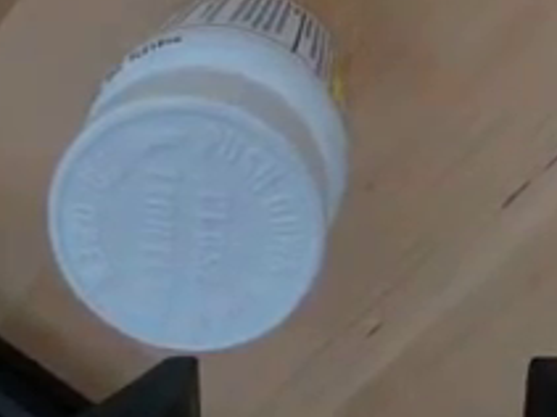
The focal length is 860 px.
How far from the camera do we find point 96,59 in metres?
0.23

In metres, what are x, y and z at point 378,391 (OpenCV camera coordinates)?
(0.031, 0.056, 0.259)

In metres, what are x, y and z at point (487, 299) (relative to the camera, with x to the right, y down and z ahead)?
(0.060, 0.026, 0.244)

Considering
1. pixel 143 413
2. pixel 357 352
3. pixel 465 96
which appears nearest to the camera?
pixel 143 413

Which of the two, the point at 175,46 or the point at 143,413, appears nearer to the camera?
the point at 143,413

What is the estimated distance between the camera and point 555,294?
24.1 cm

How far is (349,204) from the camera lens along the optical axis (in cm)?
23.5

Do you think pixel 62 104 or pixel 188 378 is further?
pixel 62 104

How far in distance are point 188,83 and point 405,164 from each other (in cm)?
10.2

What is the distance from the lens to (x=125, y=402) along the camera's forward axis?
88 mm

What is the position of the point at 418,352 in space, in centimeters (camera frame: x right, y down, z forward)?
(4.2, 4.3, 25.3)

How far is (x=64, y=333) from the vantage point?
261mm

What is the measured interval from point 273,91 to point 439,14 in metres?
0.09

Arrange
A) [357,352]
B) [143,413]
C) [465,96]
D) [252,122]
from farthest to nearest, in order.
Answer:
[357,352] → [465,96] → [252,122] → [143,413]

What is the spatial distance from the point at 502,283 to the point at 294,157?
0.408ft

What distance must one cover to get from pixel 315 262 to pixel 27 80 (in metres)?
0.12

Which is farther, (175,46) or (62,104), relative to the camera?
(62,104)

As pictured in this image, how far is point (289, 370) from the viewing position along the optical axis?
25.9 cm

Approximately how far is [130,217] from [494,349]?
0.475 ft

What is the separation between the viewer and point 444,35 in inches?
8.52

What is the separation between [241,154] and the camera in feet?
0.45

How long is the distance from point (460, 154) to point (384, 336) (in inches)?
2.38

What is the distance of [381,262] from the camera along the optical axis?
242 millimetres
